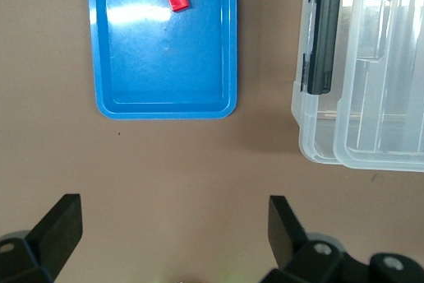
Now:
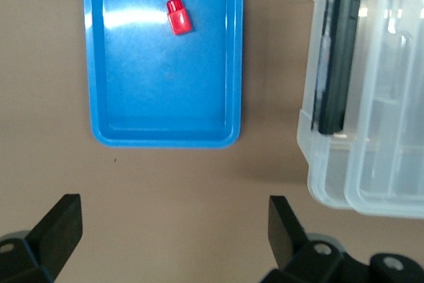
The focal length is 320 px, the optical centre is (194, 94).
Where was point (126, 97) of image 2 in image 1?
[128, 72]
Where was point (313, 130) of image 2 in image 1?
[303, 91]
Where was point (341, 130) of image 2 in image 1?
[328, 92]
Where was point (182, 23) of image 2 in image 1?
[180, 0]
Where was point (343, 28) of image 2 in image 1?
out of view
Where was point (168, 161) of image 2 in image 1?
[170, 133]
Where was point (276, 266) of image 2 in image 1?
on the gripper
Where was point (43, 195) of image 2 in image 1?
[52, 168]
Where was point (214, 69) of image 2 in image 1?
[211, 44]
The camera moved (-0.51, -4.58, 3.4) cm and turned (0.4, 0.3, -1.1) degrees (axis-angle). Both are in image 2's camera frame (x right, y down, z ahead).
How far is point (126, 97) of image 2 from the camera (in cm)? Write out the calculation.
Same point in image 1: (128, 72)
Lens distortion: small
With the camera's turn undone = (128, 72) rotated by (-0.4, -0.3, 1.1) degrees = (127, 73)
Shift in y = 73 - 97 = -24 px
Pixels from centre = 73 - 94 = -21 px
Depth = (focal length * move down - pixels from centre * move ahead) / shift = (320 * (-4.58) - (-21) * 3.4) / (-24) = (-1465.6 - (-71.4)) / (-24) = -1394.2 / (-24) = 58.1 cm
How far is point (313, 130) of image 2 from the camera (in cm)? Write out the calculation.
Same point in image 1: (303, 91)
Lens distortion: small
With the camera's turn undone = (303, 91) rotated by (-0.4, -0.3, 1.1) degrees = (301, 95)
Shift in y = 95 - 130 = -35 px
Pixels from centre = 95 - 94 = 1 px
Depth = (focal length * move down - pixels from centre * move ahead) / shift = (320 * (-4.58) - 1 * 3.4) / (-35) = (-1465.6 - 3.4) / (-35) = -1469 / (-35) = 42.0 cm
